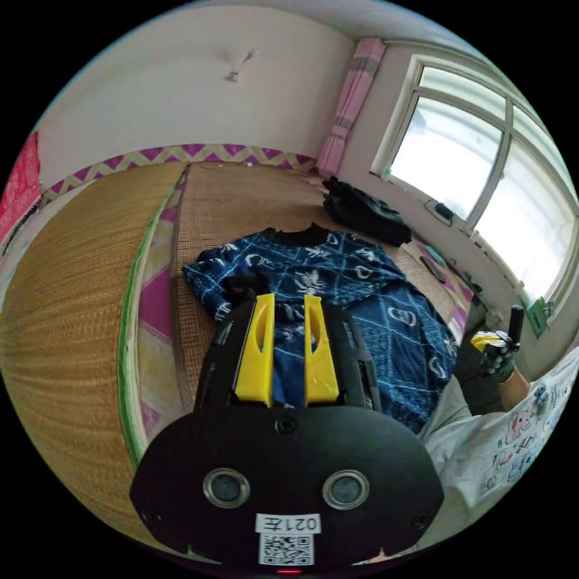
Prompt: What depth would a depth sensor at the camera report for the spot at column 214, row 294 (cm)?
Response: 24.6 centimeters

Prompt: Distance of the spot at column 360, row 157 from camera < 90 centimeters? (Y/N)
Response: N

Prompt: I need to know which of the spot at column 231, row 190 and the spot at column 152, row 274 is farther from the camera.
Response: the spot at column 231, row 190

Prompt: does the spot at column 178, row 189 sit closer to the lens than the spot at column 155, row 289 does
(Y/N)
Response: N

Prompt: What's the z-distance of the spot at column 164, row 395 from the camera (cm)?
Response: 16.3 centimeters

